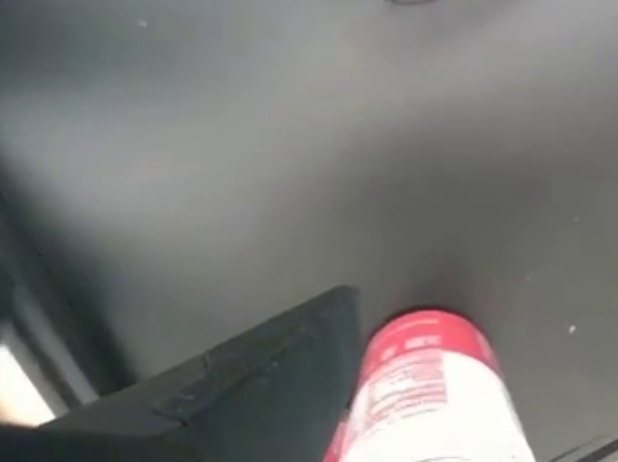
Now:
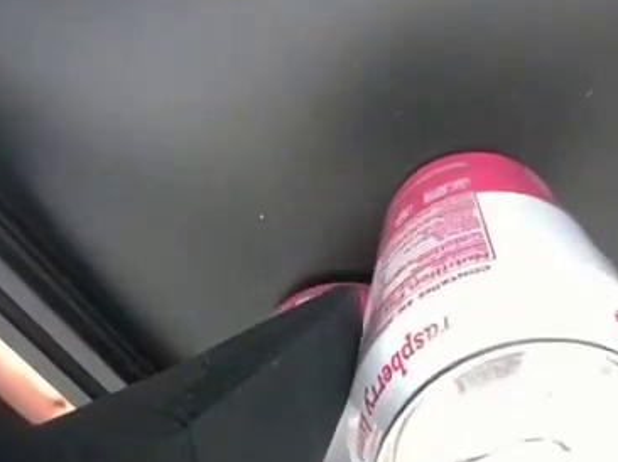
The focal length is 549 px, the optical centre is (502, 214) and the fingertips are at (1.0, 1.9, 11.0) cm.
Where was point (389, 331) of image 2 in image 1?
[375, 436]
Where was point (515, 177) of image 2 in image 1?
[470, 341]
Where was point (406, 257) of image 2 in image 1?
[392, 387]
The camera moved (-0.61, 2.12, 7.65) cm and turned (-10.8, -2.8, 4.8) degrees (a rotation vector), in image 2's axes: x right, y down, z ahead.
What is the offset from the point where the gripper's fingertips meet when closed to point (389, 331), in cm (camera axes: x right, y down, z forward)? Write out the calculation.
Same point in image 1: (375, 436)
Lens distortion: too large to triangulate
Depth ≈ 9.7 cm
Right of the camera = (x - centre x) * depth / focal length = (389 - 502) * 9.7 / 549 = -2.0 cm
Down from the camera = (y - centre y) * depth / focal length = (331 - 214) * 9.7 / 549 = 2.1 cm
Offset = (right, down, depth) - fingertips = (-2.0, 2.1, 9.7) - (1.0, 1.9, 11.0) = (-3.0, 0.2, -1.3) cm
Would the fingertips close on that exact spot? maybe
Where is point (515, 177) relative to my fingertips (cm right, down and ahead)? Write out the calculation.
Same point in image 1: (470, 341)
Lens distortion: small
With the camera's turn undone = (470, 341) rotated by (10.8, 2.8, -4.8) degrees = (504, 236)
Disparity in y = 236 - 177 = 59 px
Pixels from centre = 236 - 214 = 22 px
Depth = (focal length * move down - pixels from centre * move ahead) / disparity = (549 * 2.12 - 22 * 7.65) / 59 = (1163.88 - 168.3) / 59 = 995.58 / 59 = 16.9 cm
Right of the camera = (x - centre x) * depth / focal length = (515 - 502) * 16.9 / 549 = 0.4 cm
Down from the camera = (y - centre y) * depth / focal length = (177 - 214) * 16.9 / 549 = -1.1 cm
Offset = (right, down, depth) - fingertips = (0.4, -1.1, 16.9) - (1.0, 1.9, 11.0) = (-0.6, -3.0, 5.9) cm
Would the fingertips close on that exact spot? no
